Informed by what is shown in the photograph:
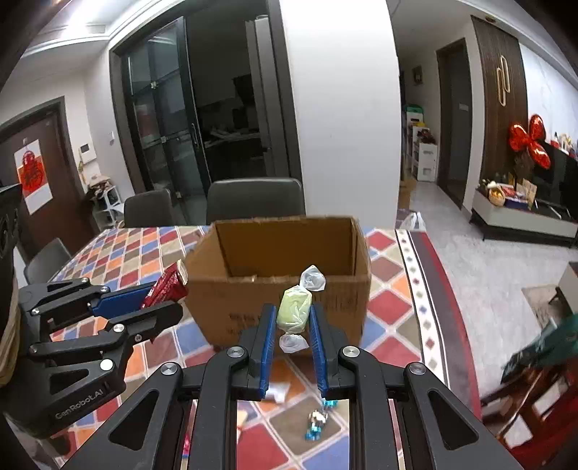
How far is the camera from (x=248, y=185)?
71.2 cm

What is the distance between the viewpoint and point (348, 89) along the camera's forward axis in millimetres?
940

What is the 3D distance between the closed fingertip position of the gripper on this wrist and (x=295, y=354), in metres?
0.208

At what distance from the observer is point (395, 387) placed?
6.1cm

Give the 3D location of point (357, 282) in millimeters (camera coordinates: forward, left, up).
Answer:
(206, -62, -32)

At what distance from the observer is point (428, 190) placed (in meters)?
2.598

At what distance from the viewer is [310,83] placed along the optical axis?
3.146 ft

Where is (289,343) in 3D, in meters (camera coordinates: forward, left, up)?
(0.113, 0.002, -0.051)

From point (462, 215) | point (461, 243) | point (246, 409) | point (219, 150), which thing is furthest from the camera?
point (219, 150)

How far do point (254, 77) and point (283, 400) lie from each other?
168.3 cm

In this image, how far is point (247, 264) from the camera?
394 mm

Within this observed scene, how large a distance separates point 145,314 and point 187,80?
5.606 ft

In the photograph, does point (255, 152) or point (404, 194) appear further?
point (255, 152)

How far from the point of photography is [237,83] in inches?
106.30

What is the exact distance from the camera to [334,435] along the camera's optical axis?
198 millimetres

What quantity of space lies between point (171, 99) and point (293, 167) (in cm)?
112.0

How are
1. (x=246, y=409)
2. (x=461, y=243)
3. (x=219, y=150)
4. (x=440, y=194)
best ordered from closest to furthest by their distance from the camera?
(x=246, y=409) → (x=461, y=243) → (x=440, y=194) → (x=219, y=150)

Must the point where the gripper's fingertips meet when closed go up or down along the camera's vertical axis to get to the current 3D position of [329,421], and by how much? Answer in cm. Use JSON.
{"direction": "down", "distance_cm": 17.8}

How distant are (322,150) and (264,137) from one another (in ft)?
1.672

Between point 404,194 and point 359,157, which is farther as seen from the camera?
point 404,194

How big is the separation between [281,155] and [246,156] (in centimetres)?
218.8

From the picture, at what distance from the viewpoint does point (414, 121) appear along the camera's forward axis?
2.887 meters

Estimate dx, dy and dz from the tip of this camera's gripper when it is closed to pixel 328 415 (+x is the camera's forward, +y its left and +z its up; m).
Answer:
(0.092, -0.044, -0.174)

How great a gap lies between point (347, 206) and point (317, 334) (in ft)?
4.427

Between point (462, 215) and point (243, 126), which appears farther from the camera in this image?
point (243, 126)

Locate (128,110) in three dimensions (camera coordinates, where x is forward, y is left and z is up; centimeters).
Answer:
(125.5, 142.9, 120.9)

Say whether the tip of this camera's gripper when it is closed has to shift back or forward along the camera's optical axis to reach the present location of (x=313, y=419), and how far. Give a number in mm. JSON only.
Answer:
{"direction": "forward", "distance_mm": 82}
